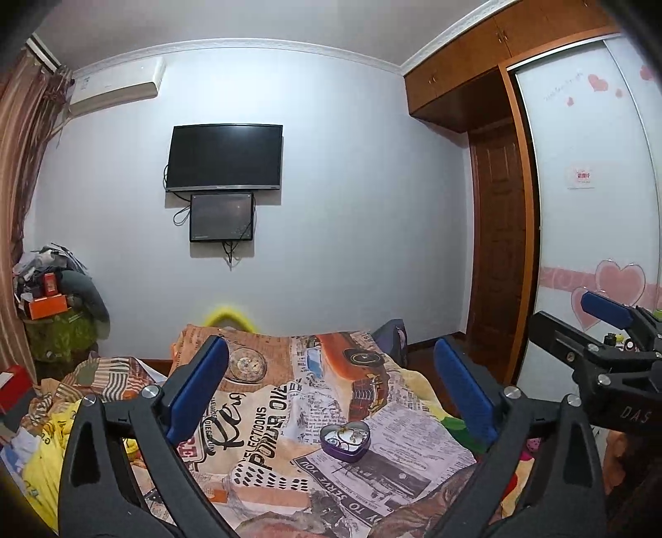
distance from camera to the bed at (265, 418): 48 cm
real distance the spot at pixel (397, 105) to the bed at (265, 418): 221 cm
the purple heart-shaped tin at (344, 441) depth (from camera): 41 cm
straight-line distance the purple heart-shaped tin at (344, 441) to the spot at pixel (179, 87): 208 cm
